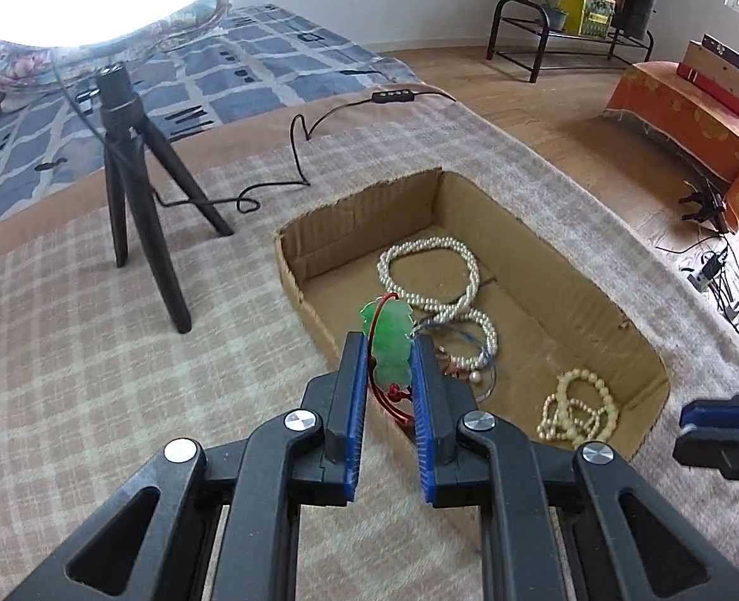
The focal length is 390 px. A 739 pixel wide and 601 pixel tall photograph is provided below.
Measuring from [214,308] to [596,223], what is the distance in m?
0.399

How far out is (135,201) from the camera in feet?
0.757

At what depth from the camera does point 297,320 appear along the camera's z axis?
297 millimetres

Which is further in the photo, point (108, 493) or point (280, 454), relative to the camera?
point (108, 493)

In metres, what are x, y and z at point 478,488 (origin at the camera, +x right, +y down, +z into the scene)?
(0.022, 0.039, 0.071)

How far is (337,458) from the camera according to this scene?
0.079m

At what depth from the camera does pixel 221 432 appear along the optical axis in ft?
0.789

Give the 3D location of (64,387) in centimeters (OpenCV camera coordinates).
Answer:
(-24.8, 8.1, 24.0)

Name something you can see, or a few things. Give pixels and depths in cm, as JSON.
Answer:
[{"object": "green jade-like pendant", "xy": [392, 347], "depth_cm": 12.4}, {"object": "checked blanket", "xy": [69, 354], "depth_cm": 25.8}, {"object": "cardboard box", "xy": [563, 302], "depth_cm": 27.3}]

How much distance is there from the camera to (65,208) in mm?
360

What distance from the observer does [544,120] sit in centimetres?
125.4

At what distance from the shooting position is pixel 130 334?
28.0cm

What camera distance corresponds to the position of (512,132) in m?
1.172

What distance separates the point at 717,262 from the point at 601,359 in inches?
33.71

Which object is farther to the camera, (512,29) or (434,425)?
(512,29)

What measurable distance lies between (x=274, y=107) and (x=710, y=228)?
4.517 ft

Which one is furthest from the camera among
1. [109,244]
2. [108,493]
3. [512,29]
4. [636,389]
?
[512,29]

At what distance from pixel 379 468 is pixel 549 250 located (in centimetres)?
19.7
